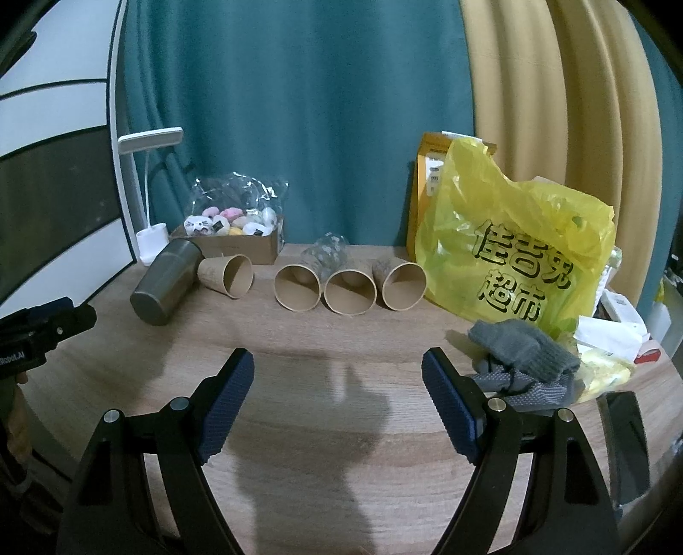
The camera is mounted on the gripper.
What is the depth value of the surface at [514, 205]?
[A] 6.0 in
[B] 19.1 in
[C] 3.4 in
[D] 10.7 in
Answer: [D]
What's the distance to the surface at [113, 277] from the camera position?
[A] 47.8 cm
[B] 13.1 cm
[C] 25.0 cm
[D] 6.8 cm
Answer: [A]
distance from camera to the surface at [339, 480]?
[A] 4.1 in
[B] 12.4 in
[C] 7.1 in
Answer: [C]
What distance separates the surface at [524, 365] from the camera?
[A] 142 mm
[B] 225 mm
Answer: [B]
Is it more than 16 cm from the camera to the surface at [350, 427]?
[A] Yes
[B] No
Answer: [A]
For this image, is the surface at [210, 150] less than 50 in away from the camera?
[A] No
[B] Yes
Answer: [B]
